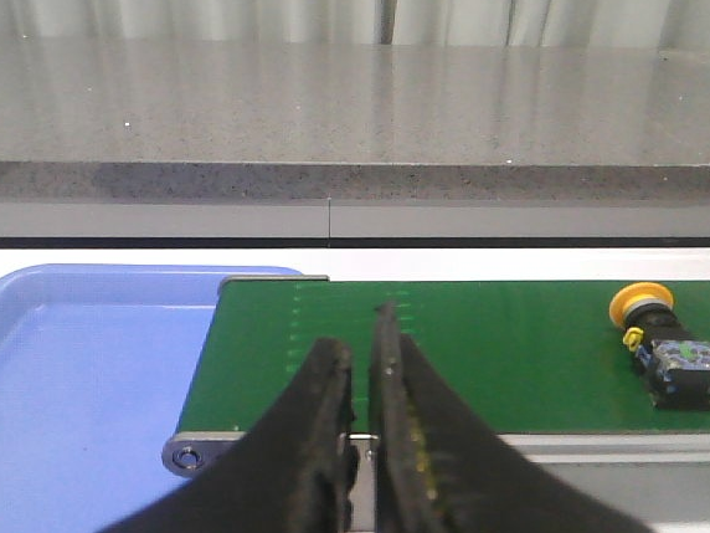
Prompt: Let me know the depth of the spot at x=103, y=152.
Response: Approximately 59.2 cm.

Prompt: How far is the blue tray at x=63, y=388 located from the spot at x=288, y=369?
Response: Approximately 18.3 cm.

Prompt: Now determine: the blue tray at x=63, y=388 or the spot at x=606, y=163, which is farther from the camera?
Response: The spot at x=606, y=163.

